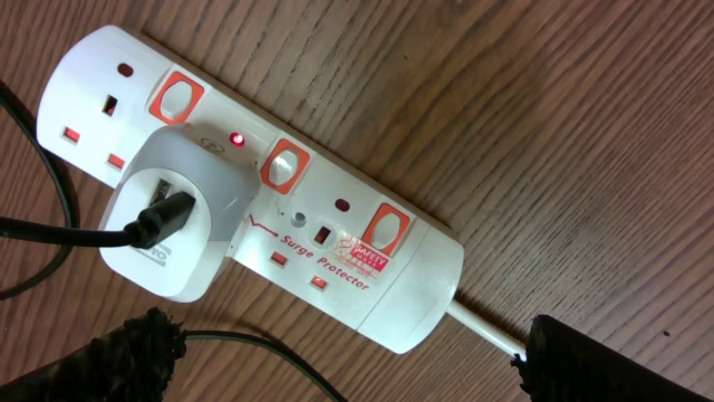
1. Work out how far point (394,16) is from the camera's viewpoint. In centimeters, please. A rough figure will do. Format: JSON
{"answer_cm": 16}
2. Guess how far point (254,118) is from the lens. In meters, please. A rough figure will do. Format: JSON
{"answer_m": 0.16}
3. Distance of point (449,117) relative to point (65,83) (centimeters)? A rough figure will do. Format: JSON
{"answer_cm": 17}
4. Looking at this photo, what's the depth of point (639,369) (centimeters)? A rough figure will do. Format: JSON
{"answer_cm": 6}
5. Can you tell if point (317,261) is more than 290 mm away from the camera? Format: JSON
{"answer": false}
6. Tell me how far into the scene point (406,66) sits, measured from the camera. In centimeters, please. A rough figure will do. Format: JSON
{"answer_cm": 17}
